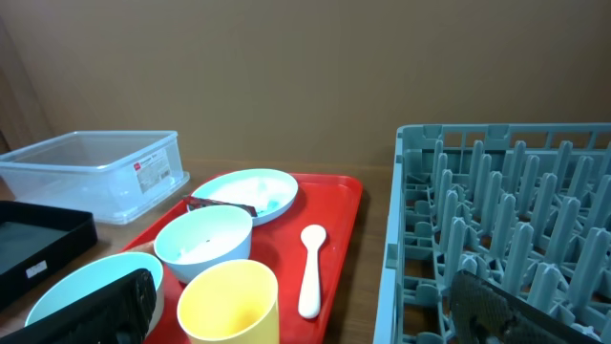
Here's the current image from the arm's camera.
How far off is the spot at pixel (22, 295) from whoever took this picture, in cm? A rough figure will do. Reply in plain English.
In camera coordinates, the spot at pixel (22, 295) has a depth of 38 cm.
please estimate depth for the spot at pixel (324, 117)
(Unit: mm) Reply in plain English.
The camera sees the spot at pixel (324, 117) at a depth of 623 mm.
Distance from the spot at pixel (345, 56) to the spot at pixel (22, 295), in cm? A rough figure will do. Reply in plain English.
The straight-line distance between the spot at pixel (22, 295) and the spot at pixel (345, 56) is 59 cm.
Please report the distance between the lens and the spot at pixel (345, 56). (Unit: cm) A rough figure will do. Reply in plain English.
The z-distance from the camera to the spot at pixel (345, 56) is 56 cm.
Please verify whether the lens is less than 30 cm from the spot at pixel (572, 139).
No.
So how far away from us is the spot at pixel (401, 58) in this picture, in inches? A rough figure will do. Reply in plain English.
Seen from the camera, the spot at pixel (401, 58) lies at a depth of 21 in.
